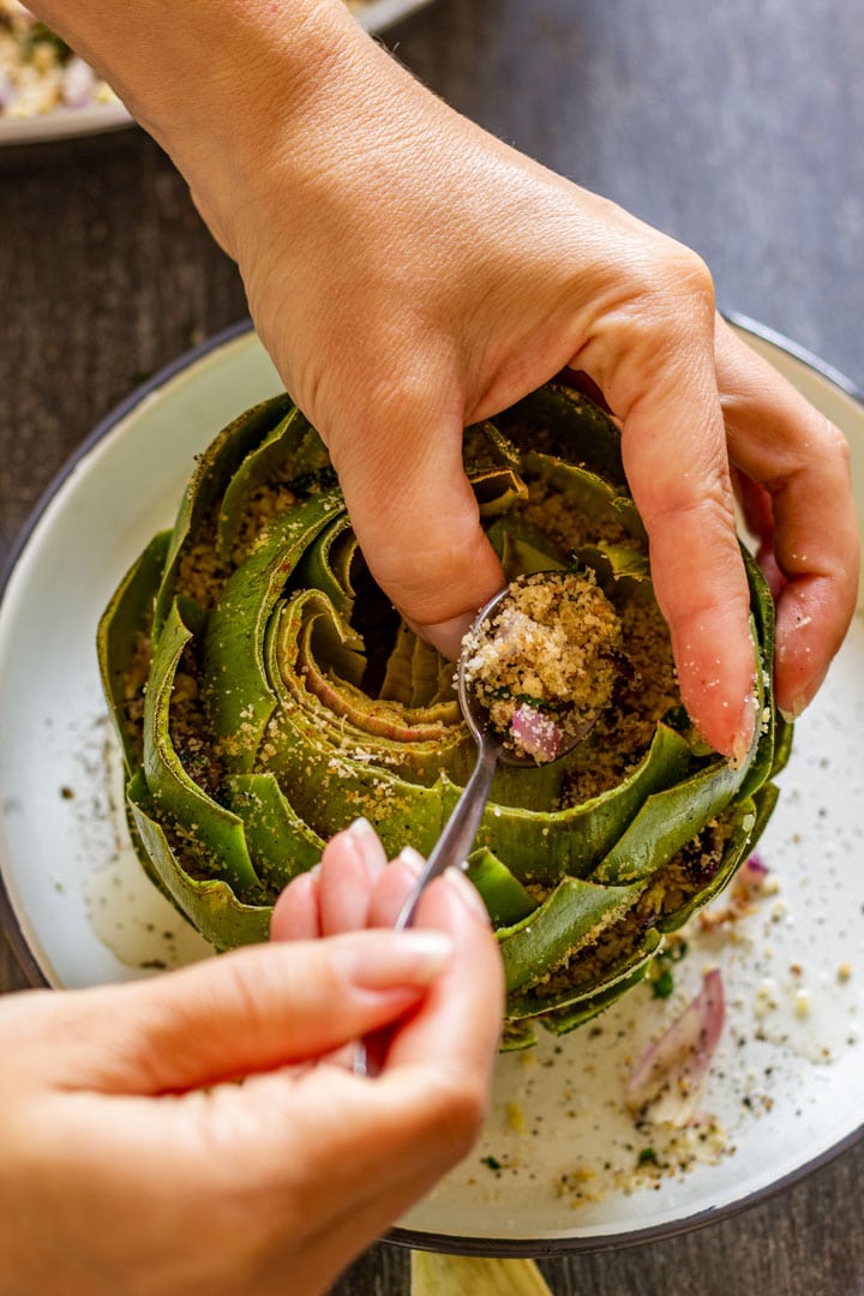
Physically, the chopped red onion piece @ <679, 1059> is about 1.3 inches in length.
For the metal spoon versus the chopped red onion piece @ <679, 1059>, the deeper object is the chopped red onion piece.
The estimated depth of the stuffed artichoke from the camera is 14.0 inches.
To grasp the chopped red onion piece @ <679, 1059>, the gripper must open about 0.5 inches.
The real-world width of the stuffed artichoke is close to 5.1 inches.
